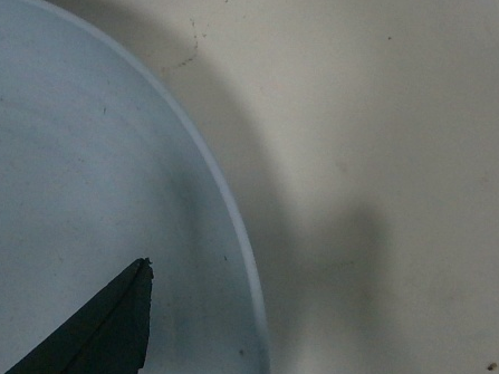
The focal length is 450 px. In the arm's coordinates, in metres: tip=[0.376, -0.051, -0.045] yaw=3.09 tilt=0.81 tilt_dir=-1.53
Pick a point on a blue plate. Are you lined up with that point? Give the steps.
Blue plate: at (66, 170)
Spot straight below the gripper: (314, 268)
Error right in the image ≈ -0.075 m
Error up in the image ≈ 0.028 m
Image right, in the arm's axes = (cos(yaw), sin(yaw)) = (cos(3.09), sin(3.09)) = (-0.999, 0.052)
Image up, in the arm's axes = (-sin(yaw), cos(yaw)) = (-0.052, -0.999)
Move = error right * image right + error up * image up = -0.075 * (-0.999, 0.052) + 0.028 * (-0.052, -0.999) = (0.073, -0.032) m
Goal = tip + move = (0.376, -0.051) + (0.073, -0.032) = (0.449, -0.083) m
Length of the move = sqrt(0.073^2 + (-0.032)^2) = 0.080 m
Lined up (within 0.02 m)? 0.080 >= 0.02, so no
